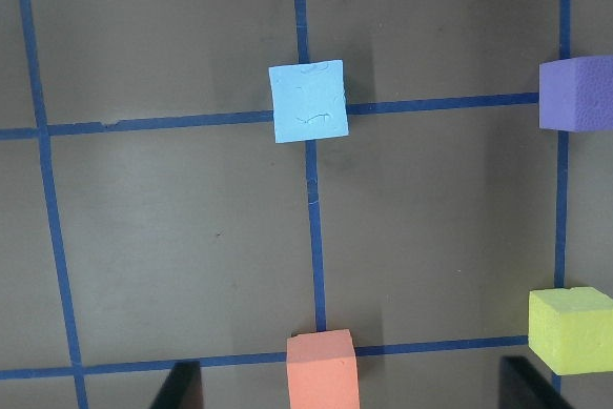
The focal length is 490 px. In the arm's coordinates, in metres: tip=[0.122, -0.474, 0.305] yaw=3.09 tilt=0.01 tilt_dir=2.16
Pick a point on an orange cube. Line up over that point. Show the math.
Orange cube: pixel (322, 369)
Spot straight below the gripper: (322, 221)
Gap right in the picture ≈ -0.004 m
Gap up in the picture ≈ -0.124 m
Picture right, in the arm's axes = (cos(yaw), sin(yaw)) = (cos(3.09), sin(3.09)) = (-0.999, 0.052)
Picture up, in the arm's axes = (-sin(yaw), cos(yaw)) = (-0.052, -0.999)
Move = gap right * picture right + gap up * picture up = -0.004 * (-0.999, 0.052) + (-0.124) * (-0.052, -0.999) = (0.010, 0.124) m
Goal = tip + move = (0.122, -0.474) + (0.010, 0.124) = (0.132, -0.350) m
Distance to move = sqrt(0.010^2 + 0.124^2) = 0.124 m
Lined up to begin with (within 0.02 m)? 0.124 >= 0.02, so no
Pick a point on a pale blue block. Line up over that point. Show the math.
Pale blue block: pixel (307, 90)
Spot straight below the gripper: (322, 221)
Gap right in the picture ≈ -0.013 m
Gap up in the picture ≈ 0.116 m
Picture right, in the arm's axes = (cos(yaw), sin(yaw)) = (cos(3.09), sin(3.09)) = (-0.999, 0.052)
Picture up, in the arm's axes = (-sin(yaw), cos(yaw)) = (-0.052, -0.999)
Move = gap right * picture right + gap up * picture up = -0.013 * (-0.999, 0.052) + 0.116 * (-0.052, -0.999) = (0.007, -0.117) m
Goal = tip + move = (0.122, -0.474) + (0.007, -0.117) = (0.129, -0.591) m
Distance to move = sqrt(0.007^2 + (-0.117)^2) = 0.117 m
Lined up to begin with (within 0.02 m)? 0.117 >= 0.02, so no
